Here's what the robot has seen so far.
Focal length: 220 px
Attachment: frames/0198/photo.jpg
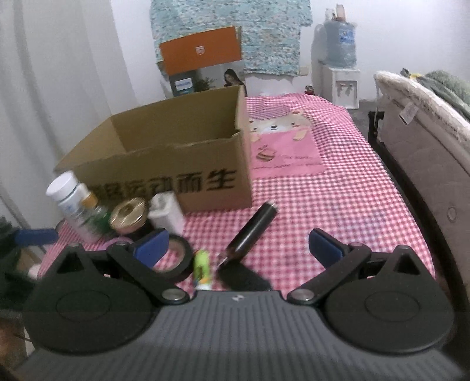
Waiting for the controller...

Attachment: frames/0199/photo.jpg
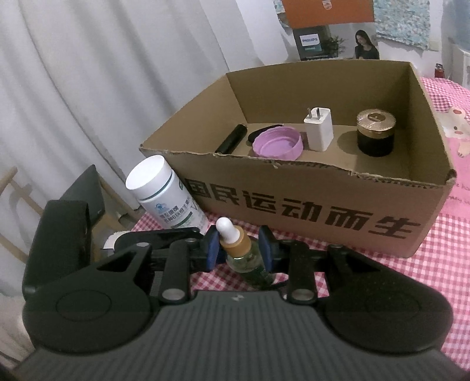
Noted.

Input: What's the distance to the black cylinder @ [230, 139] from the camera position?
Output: approximately 38.2 centimeters
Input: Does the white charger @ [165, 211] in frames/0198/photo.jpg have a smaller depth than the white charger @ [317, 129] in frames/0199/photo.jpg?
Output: yes
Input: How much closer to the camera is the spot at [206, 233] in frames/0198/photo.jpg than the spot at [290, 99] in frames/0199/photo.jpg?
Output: 10.5 centimeters
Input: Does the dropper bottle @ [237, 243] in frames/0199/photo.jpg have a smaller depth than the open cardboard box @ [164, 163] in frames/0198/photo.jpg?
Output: yes
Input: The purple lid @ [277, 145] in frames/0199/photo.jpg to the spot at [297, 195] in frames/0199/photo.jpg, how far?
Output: approximately 19.3 centimeters
